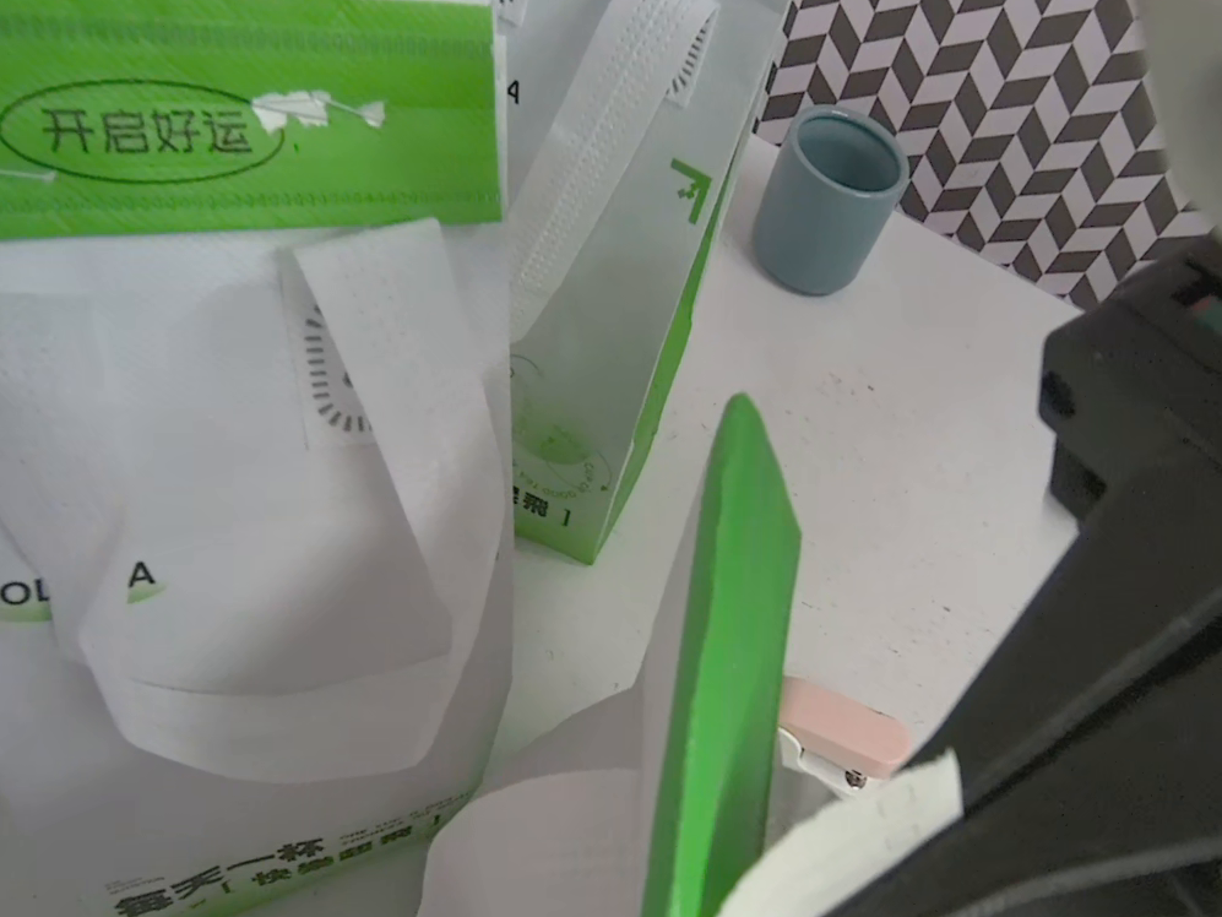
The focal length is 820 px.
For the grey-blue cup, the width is 6.8 centimeters.
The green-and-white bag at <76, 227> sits 12.0 centimeters from the camera.
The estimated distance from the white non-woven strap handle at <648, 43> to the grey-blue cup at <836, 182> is 30.2 centimeters.
